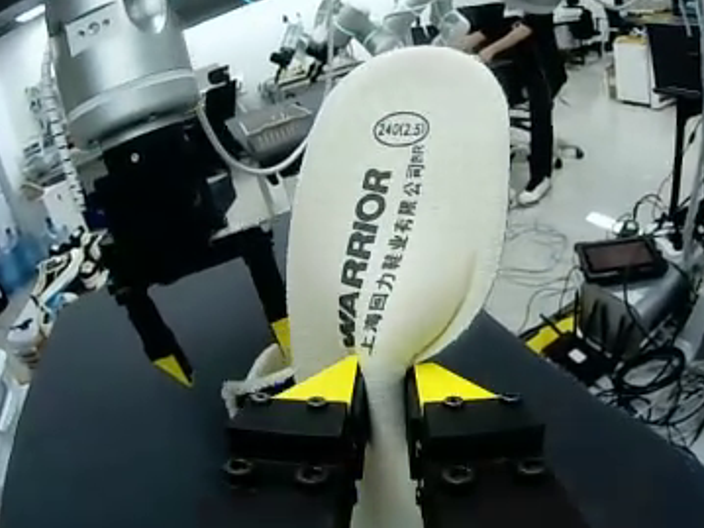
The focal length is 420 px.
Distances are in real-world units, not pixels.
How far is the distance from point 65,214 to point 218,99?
1.84 meters

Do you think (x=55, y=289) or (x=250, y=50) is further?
(x=250, y=50)

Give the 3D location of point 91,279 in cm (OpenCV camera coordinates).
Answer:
(-98.5, 9.0, 134.6)

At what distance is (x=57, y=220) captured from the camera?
121.23 inches

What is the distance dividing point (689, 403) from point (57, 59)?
133.5cm

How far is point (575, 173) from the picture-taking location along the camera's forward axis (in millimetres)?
2272

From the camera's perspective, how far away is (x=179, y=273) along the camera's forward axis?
0.29 m

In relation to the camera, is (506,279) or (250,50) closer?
(506,279)

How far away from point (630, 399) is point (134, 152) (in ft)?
3.87

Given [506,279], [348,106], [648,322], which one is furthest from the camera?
[506,279]

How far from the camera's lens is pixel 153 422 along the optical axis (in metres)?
0.44

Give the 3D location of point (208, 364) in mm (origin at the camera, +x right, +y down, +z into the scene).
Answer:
(-187, 134, 511)

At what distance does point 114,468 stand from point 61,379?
0.25 meters

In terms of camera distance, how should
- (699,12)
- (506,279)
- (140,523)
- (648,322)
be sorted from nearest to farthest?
(140,523) → (699,12) → (648,322) → (506,279)

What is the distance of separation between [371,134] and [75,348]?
71.5cm

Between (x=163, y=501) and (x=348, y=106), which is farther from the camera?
(x=163, y=501)

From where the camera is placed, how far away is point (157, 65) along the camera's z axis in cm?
22.2

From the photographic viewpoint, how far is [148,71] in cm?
21.7

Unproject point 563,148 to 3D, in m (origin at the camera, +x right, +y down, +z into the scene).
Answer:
(1.462, -0.775, 2.520)

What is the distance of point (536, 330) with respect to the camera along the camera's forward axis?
4.378 ft

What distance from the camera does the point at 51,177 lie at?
3521 millimetres

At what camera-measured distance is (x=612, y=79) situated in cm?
351.1

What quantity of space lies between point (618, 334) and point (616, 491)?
914 mm
